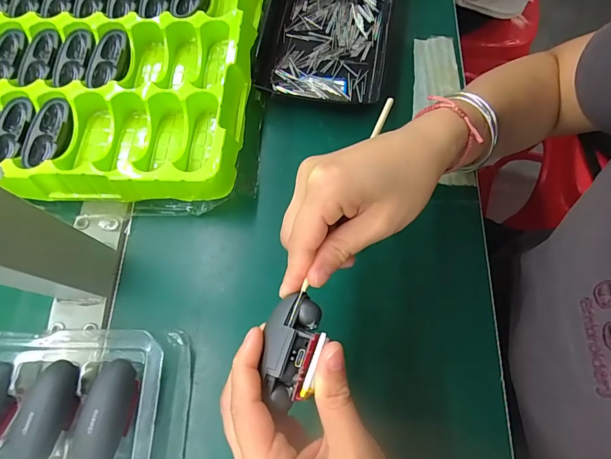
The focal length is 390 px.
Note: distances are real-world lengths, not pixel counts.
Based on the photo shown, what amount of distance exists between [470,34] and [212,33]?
553mm

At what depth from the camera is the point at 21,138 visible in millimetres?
324

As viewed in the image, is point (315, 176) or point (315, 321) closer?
point (315, 176)

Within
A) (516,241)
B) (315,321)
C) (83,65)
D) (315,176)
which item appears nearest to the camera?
(315,176)

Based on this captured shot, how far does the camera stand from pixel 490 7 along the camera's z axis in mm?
605

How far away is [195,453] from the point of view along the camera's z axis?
0.284m

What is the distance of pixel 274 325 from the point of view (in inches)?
8.74

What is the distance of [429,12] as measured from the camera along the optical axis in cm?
45.7

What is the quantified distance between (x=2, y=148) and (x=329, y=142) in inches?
10.49

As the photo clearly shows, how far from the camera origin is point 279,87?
1.227ft

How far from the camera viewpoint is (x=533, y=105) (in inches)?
11.93

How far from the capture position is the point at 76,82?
0.327m

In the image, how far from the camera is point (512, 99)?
0.291m

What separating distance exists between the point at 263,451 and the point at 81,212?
256 millimetres

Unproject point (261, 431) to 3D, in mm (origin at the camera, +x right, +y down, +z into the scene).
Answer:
(-21, 97, 194)

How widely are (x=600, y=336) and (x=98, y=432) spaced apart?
295 mm

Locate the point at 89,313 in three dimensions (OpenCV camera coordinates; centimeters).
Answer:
(-16.6, 6.4, 31.3)

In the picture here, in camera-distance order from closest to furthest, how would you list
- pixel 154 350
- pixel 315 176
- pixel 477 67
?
pixel 315 176
pixel 154 350
pixel 477 67

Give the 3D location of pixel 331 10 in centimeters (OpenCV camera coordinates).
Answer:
(2.8, -23.2, 40.1)

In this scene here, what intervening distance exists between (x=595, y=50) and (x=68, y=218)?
44.6 centimetres

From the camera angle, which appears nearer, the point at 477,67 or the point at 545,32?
the point at 477,67

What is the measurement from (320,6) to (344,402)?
14.99 inches

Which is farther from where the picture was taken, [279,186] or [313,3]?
[313,3]
